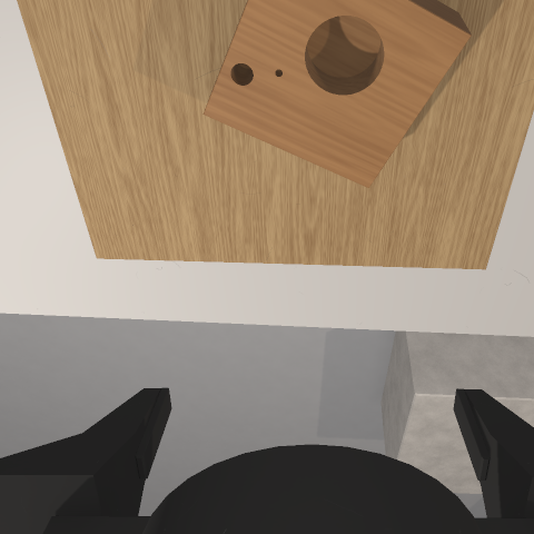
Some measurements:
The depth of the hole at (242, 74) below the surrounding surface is 3cm.
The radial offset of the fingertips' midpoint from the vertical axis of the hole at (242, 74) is 5cm.
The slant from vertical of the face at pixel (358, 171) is 90 degrees.
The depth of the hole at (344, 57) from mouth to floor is 3cm.
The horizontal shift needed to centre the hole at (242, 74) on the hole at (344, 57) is 7cm.
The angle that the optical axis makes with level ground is 49 degrees.
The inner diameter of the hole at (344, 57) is 5cm.
